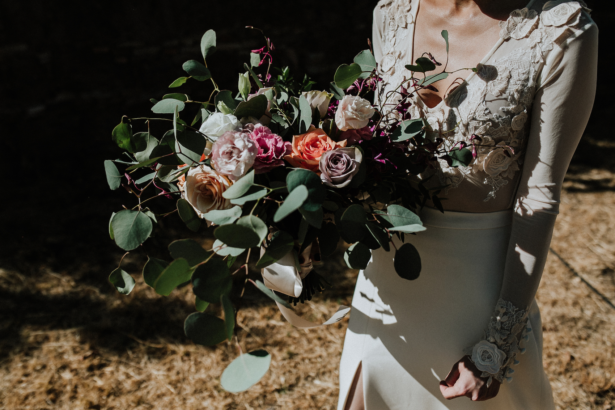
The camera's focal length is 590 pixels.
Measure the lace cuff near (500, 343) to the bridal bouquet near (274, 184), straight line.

18.5 in

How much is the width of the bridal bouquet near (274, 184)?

18.2 in

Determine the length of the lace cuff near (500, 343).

5.4 in

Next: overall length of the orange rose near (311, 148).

3.3 in

